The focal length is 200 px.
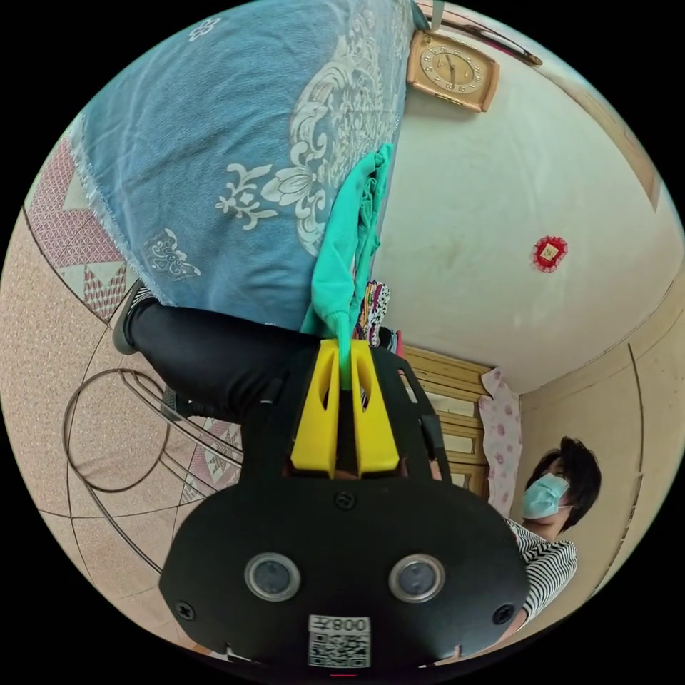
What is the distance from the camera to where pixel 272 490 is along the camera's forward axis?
4.9 cm

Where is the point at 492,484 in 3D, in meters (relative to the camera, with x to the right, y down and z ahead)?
(2.147, 1.974, 2.039)

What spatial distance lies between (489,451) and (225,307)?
11.359 feet

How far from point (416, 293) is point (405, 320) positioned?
52.9 centimetres

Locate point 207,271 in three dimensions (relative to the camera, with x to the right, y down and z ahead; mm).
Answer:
(-240, -135, 285)

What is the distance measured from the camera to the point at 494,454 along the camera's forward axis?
7.421ft

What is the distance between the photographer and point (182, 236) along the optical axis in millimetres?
210

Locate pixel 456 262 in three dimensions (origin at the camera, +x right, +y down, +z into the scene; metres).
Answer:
(1.068, -0.838, 1.658)

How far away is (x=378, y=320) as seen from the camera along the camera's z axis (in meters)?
1.651

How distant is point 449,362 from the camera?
116.97 inches

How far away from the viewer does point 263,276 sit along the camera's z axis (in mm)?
272

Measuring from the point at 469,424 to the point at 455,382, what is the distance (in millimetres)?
688

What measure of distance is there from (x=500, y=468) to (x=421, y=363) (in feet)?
6.954

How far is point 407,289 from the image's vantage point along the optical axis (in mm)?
2169

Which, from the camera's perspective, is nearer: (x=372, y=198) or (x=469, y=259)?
(x=372, y=198)

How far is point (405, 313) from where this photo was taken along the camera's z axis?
2.533 m

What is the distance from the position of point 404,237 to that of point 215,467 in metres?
2.550

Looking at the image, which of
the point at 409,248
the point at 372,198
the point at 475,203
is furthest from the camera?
the point at 409,248

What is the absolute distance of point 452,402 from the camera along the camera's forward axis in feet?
8.911

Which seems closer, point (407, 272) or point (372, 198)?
point (372, 198)

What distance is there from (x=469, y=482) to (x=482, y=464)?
0.340m

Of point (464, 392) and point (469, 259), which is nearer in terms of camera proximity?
point (469, 259)

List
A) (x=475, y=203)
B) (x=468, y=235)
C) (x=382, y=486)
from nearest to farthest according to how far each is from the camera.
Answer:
(x=382, y=486) → (x=475, y=203) → (x=468, y=235)
